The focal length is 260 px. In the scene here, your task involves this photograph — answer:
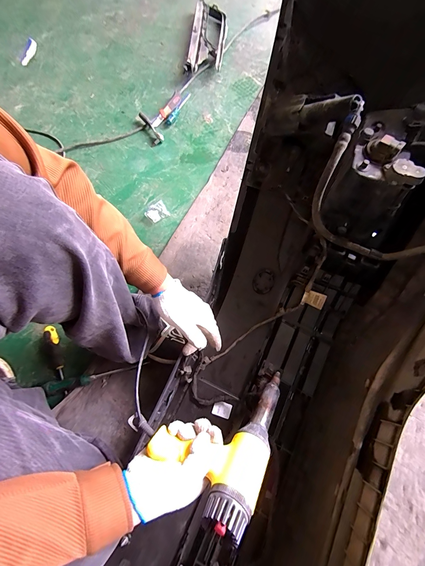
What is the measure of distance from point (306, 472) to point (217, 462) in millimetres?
266

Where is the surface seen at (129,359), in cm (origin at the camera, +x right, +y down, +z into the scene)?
(-16.8, 15.5, 51.9)

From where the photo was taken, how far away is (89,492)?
321mm

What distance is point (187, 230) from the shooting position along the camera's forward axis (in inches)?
31.07

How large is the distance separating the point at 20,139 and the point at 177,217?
20.44 inches

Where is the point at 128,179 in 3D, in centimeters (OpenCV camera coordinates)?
(-28.3, -35.0, 86.6)

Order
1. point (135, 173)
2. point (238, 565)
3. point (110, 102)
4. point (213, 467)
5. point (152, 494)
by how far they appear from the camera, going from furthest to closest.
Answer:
point (110, 102) → point (135, 173) → point (238, 565) → point (213, 467) → point (152, 494)

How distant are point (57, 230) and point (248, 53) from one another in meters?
1.270

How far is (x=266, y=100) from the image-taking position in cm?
51.0

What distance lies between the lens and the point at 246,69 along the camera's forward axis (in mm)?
1057

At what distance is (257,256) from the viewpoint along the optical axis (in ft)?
2.096

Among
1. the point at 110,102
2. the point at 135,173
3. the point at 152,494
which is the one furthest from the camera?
the point at 110,102

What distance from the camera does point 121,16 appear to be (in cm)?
117.6

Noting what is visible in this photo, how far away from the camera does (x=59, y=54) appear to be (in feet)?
3.529

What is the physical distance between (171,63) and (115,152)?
505 mm

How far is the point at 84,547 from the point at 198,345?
10.95 inches

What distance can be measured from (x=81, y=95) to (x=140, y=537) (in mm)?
1389

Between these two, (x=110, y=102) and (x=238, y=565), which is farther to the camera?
(x=110, y=102)

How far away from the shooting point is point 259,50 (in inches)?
43.20

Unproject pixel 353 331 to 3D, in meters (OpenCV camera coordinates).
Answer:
(0.317, 0.110, 0.580)

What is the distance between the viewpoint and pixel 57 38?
110.8cm

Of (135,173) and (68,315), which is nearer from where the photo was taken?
(68,315)

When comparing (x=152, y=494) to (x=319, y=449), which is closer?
(x=152, y=494)
